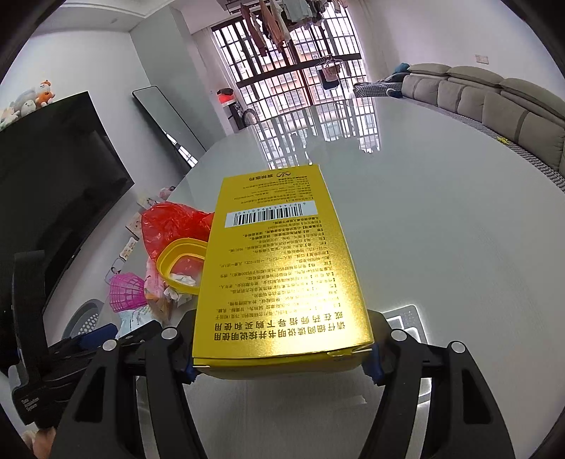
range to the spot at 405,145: 334 mm
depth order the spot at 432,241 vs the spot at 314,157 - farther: the spot at 314,157
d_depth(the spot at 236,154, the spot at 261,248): 520 mm
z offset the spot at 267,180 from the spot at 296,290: 50 mm
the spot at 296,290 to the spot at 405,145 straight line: 384 mm
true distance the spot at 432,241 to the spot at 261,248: 173 mm
